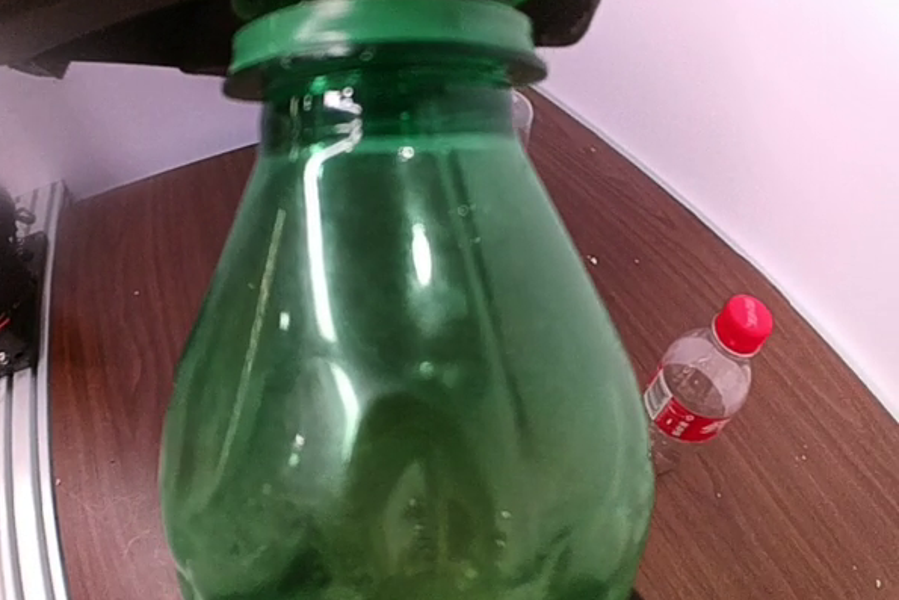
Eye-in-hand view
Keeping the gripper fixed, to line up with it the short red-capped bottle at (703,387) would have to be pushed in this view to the left.
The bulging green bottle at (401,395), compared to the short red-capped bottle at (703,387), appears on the left side in the image.
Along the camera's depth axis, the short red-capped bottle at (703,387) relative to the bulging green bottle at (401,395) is farther.
